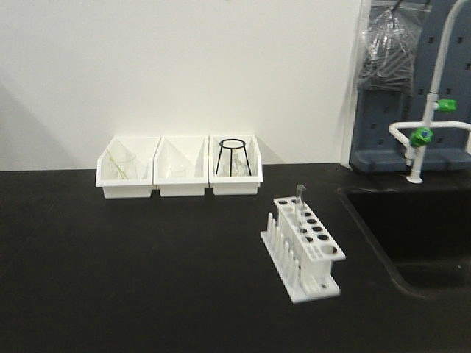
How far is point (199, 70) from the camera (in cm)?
115.6
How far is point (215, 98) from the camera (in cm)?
119.7
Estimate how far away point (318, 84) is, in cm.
119.5
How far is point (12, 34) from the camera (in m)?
1.072
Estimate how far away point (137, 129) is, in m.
1.218
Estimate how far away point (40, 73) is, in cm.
112.7
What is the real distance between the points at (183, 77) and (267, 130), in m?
0.331
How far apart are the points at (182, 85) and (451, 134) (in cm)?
93.6
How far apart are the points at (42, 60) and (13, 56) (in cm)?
8.0
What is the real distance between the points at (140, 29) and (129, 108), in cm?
24.7
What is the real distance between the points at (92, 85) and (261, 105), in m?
0.553
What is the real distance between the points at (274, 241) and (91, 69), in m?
0.792
